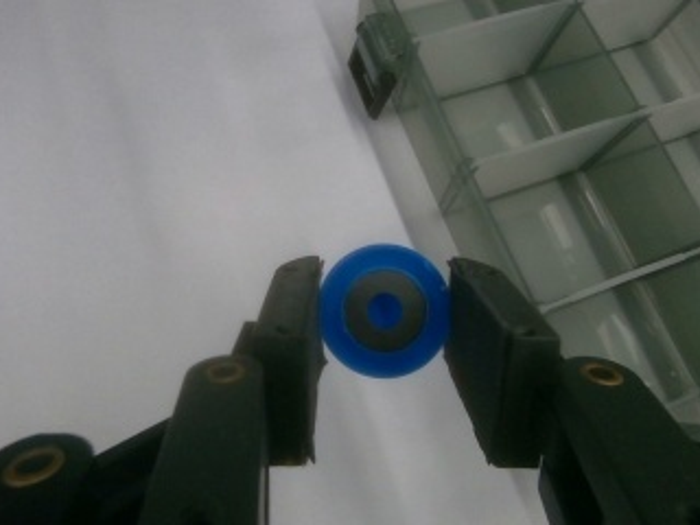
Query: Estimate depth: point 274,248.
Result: 17.7 cm
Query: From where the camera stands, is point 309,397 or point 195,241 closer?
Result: point 309,397
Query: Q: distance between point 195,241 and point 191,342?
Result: 3.7 cm
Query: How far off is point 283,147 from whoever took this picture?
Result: 18.9 cm
